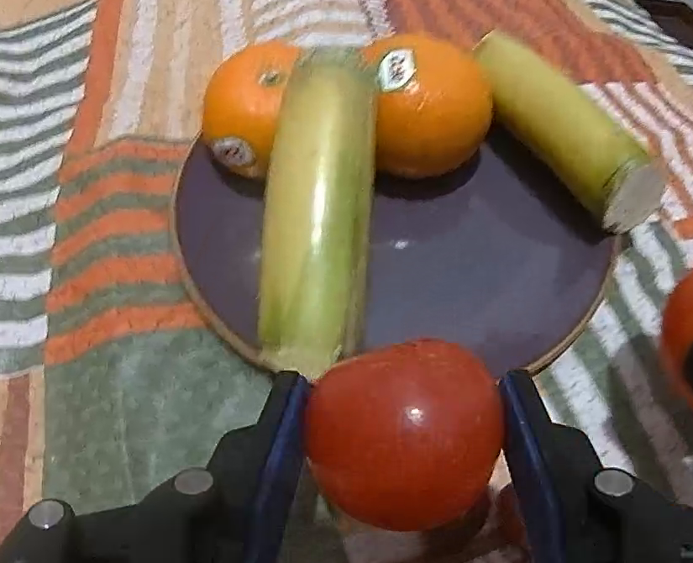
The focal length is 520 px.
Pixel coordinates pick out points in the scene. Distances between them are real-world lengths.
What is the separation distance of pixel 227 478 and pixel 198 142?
0.184 metres

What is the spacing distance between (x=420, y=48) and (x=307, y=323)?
0.125 m

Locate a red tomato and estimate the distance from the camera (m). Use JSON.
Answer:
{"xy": [405, 433], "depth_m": 0.097}

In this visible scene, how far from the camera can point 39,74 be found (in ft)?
0.952

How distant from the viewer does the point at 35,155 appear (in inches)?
9.92

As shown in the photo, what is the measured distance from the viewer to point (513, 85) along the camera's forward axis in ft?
0.693

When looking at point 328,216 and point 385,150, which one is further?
point 385,150

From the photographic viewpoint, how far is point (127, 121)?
0.254 m

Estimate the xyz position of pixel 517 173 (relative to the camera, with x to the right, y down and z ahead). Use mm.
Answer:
(81, -52, 234)

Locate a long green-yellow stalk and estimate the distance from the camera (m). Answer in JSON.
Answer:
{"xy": [316, 207], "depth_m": 0.162}

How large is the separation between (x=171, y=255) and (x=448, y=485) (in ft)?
0.502

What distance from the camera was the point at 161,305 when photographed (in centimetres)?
19.5

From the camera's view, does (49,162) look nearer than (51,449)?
No

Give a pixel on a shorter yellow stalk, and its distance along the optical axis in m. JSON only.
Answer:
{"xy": [561, 139], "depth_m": 0.194}

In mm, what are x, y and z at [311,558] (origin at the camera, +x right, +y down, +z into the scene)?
(-13, 87, 146)

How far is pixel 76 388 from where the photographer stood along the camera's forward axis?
7.10 inches

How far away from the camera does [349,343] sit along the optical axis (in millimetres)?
158

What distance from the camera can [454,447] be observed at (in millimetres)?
98

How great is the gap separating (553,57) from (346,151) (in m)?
0.203

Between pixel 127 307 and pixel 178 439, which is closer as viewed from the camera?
pixel 178 439
